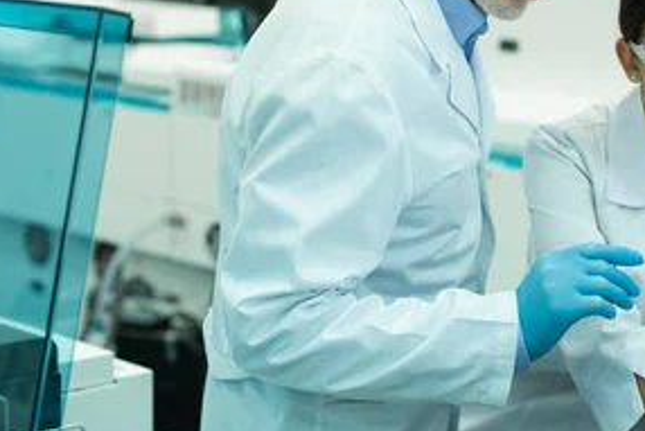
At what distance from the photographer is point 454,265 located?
1915 mm

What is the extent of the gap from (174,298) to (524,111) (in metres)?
1.27

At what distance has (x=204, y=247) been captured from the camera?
4.40 meters

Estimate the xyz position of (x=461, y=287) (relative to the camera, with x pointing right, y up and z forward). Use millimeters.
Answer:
(154, -80, 1910)

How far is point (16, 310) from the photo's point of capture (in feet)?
4.98

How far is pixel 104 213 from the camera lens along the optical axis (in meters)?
4.74

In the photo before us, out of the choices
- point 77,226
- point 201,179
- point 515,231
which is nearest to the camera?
point 77,226

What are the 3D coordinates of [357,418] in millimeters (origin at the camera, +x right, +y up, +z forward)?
(39, -224, 1902)

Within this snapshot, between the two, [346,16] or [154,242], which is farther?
[154,242]

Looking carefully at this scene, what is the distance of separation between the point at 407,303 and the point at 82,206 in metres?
0.46

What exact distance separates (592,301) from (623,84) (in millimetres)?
2347

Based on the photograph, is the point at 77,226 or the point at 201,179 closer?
the point at 77,226

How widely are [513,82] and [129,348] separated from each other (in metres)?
1.19

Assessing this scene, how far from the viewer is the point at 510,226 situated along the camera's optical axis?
12.2 ft

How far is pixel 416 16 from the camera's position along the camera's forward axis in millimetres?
1862

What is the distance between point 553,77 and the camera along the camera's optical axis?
161 inches

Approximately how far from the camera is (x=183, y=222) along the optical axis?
14.7 ft

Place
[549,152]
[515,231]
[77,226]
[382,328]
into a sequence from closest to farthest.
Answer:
[77,226] < [382,328] < [549,152] < [515,231]

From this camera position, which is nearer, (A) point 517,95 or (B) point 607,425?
(B) point 607,425

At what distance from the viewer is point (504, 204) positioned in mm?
3736

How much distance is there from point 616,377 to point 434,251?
25cm

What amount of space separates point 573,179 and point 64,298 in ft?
2.60

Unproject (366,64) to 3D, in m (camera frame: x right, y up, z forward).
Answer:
(0.04, 0.15, 1.75)
